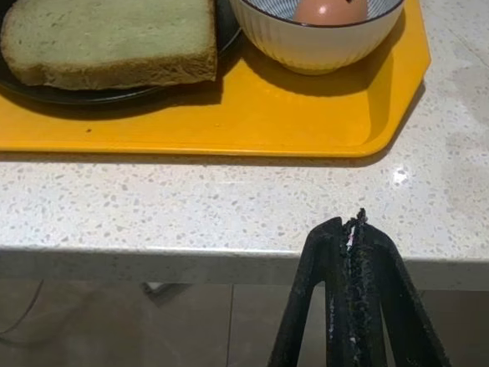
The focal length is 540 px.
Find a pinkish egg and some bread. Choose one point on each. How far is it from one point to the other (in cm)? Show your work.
Pinkish egg: at (332, 3), depth ≈ 34.2 cm
Bread: at (114, 29), depth ≈ 34.2 cm
Difference in the image plane ≈ 13.9 cm
Depth difference = 34.2 − 34.2 = 0.0 cm
Straight-line distance = √(difference in the image plane² + depth difference²) = √(13.9² + 0.0²) = 13.9 cm
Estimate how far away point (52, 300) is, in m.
1.196
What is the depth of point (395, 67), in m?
0.346
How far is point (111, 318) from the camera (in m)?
1.184
